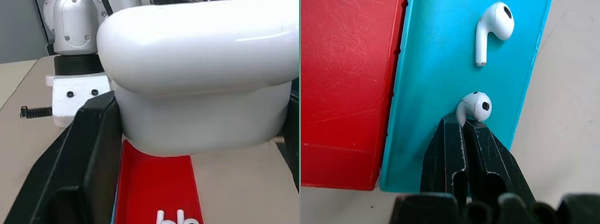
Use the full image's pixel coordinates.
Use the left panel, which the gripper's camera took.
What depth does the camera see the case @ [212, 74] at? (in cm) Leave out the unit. 6.9
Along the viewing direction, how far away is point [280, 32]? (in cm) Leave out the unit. 6.5
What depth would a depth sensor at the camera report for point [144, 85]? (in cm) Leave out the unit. 7.2
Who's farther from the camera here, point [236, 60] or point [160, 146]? point [160, 146]
